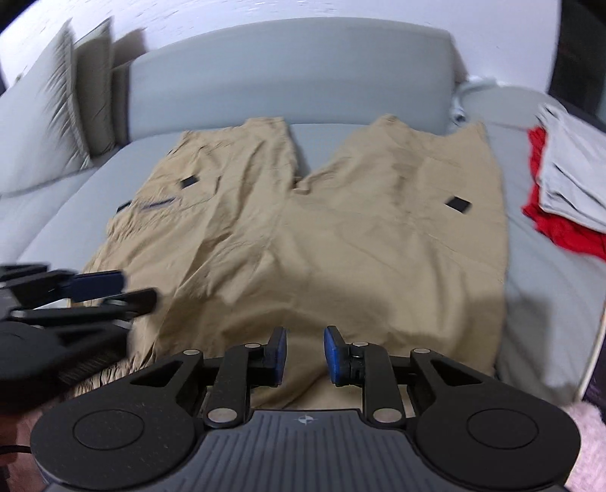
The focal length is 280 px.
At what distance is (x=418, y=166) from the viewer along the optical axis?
1.270 ft

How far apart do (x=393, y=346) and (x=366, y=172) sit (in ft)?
0.828

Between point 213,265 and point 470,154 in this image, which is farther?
point 470,154

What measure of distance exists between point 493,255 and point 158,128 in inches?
30.98

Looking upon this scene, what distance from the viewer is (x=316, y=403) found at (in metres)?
0.185

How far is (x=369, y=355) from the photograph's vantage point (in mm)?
84

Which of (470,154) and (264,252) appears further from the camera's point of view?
(470,154)

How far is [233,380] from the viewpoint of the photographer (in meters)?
0.068

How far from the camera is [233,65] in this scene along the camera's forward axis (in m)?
0.506

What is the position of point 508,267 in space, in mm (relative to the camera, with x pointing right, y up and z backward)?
(219, -4, -250)

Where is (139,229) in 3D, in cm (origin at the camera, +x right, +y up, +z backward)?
(-22.5, 4.4, -32.0)

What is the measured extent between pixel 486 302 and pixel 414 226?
0.114 m

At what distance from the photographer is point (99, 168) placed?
56.3 cm

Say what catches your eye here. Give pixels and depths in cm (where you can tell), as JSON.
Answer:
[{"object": "pink rug", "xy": [591, 435]}, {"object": "grey sofa seat", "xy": [66, 194]}, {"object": "sofa backrest", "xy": [288, 72], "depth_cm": 49.9}]

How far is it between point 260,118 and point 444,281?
49.6 cm

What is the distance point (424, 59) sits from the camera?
0.431m

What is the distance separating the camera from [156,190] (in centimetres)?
39.6

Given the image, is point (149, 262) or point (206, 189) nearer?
point (149, 262)
